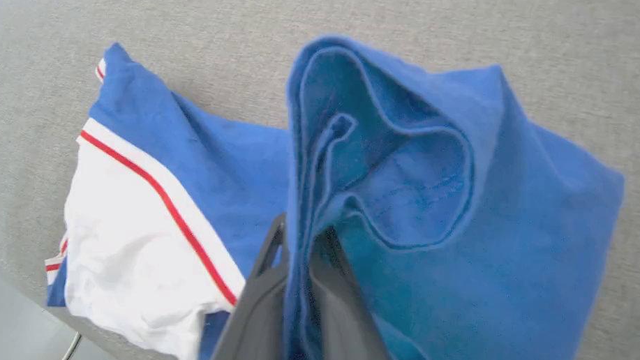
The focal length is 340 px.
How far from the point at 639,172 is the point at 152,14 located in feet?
1.297

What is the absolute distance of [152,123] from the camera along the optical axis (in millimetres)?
209

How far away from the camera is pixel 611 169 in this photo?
0.180 metres

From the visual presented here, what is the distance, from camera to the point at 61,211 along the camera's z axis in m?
0.262

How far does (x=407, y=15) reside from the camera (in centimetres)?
25.8

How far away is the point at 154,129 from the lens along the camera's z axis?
20.8 centimetres

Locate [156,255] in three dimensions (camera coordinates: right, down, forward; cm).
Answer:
(-9.4, 4.3, 19.4)

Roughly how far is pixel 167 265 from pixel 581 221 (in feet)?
0.710

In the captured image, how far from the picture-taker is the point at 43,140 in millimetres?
289

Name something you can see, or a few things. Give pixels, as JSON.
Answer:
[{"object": "layered hem", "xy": [469, 173]}]

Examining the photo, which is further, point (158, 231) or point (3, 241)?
point (3, 241)

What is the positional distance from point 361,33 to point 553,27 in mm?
127

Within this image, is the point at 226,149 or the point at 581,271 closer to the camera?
the point at 581,271

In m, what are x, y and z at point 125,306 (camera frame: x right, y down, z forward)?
(-0.115, 0.075, 0.197)

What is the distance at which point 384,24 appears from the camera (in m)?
0.257

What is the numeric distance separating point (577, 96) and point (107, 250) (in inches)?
11.48

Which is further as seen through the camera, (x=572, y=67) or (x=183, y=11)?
(x=183, y=11)

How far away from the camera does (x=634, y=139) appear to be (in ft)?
0.617
